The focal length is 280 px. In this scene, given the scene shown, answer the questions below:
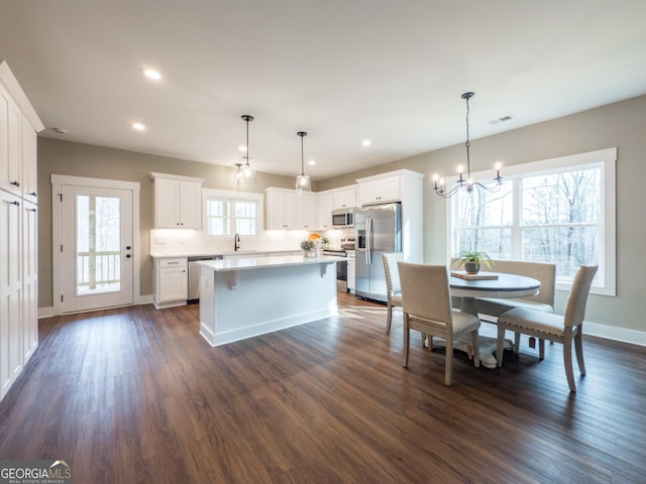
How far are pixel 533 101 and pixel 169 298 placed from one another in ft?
19.2

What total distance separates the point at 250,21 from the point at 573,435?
345cm

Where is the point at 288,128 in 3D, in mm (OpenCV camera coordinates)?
(-490, -1598, 3930)

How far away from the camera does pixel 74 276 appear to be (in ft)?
14.6

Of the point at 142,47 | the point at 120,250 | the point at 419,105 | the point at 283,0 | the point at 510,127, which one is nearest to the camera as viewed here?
the point at 283,0

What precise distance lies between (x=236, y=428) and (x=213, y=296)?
62.9 inches

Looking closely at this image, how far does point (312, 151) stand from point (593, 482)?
484cm

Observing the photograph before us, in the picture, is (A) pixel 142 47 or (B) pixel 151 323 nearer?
(A) pixel 142 47

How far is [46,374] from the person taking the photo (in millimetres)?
2463

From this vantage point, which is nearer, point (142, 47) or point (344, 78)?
point (142, 47)

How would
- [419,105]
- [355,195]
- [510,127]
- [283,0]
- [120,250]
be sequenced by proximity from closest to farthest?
[283,0], [419,105], [510,127], [120,250], [355,195]

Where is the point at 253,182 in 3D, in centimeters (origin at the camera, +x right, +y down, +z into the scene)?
(-86, -75, 348)

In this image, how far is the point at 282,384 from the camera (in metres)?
2.32

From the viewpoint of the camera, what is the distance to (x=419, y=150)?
197 inches

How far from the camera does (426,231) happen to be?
16.7ft

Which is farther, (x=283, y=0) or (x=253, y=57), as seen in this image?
(x=253, y=57)

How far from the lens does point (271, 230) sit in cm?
659

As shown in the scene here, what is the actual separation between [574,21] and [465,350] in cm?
283

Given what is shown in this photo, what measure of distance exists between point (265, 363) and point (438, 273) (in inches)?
71.0

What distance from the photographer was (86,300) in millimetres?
4539

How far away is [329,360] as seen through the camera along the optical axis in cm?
275

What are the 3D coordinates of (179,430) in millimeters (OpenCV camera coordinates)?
(-915, 1198, 1777)

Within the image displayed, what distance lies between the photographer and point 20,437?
170 centimetres
